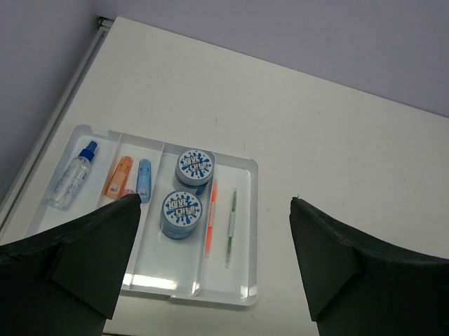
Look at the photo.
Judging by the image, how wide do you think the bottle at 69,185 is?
36 mm.
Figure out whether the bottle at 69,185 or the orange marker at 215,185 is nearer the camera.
The bottle.
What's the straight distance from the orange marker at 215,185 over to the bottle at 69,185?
258 mm.
